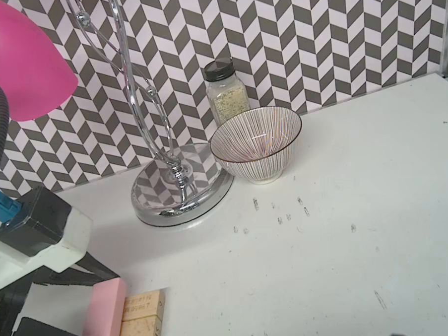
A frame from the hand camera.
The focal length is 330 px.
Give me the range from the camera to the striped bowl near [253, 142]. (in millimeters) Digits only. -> 453
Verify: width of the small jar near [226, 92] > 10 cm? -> No
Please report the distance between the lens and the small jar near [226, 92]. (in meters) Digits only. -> 0.452
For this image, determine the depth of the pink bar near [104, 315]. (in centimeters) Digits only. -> 30.0
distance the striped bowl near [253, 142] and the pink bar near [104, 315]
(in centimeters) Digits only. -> 26.8
